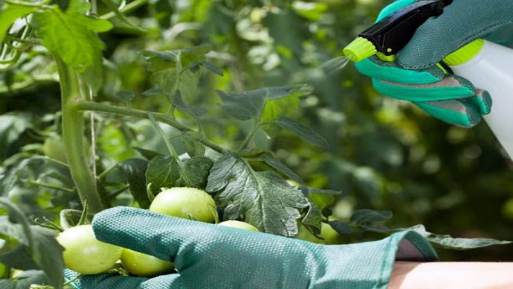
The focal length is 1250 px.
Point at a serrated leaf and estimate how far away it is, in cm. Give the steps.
Pixel: (256, 196)
Edge pixels: (211, 170), (297, 223)
Size in pixels = sqrt((297 - 211)**2 + (223 - 170)**2) = 101 px
True size ~ 8.4 cm
Depth = focal length * true size / size in pixels = 1250 * 8.4 / 101 = 104.0 cm
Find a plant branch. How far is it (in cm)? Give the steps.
Pixel: (142, 115)
Edge pixels: (75, 99), (227, 151)
Size in pixels = sqrt((227 - 75)**2 + (151 - 99)**2) = 161 px
True size ~ 14.0 cm
Depth = focal length * true size / size in pixels = 1250 * 14.0 / 161 = 108.7 cm
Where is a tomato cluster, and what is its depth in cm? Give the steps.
Pixel: (132, 260)
Edge pixels: (67, 264), (215, 206)
Size in pixels = sqrt((215 - 67)**2 + (264 - 206)**2) = 159 px
True size ~ 12.8 cm
Depth = focal length * true size / size in pixels = 1250 * 12.8 / 159 = 100.6 cm
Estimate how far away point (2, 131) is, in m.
1.300
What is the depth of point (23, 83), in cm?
141.1
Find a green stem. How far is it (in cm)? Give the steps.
Pixel: (75, 137)
Edge pixels: (58, 55), (92, 212)
Size in pixels = sqrt((92 - 58)**2 + (212 - 55)**2) = 161 px
True size ~ 14.3 cm
Depth = focal length * true size / size in pixels = 1250 * 14.3 / 161 = 111.0 cm
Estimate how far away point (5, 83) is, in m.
1.369
